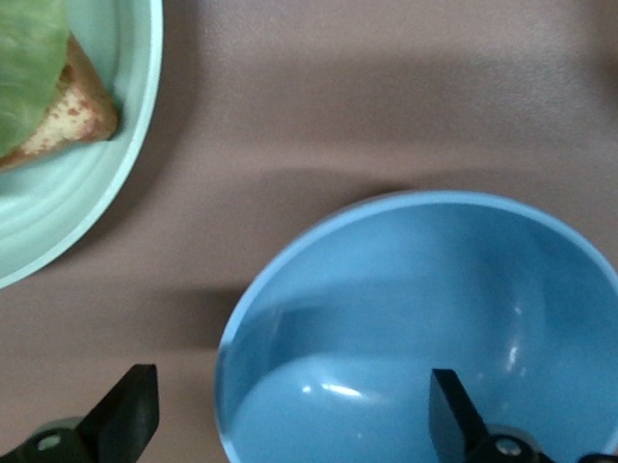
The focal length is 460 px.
- Compared to the green plate at column 5, row 224, does the blue bowl at column 411, row 284 lie to the left or the right in this wrist-camera image?
- Right.
- Suppose the gripper extends 6.5 centimetres forward. Do the fingertips end up beyond the point level with the blue bowl at column 411, row 284? Answer yes or no.
- Yes.
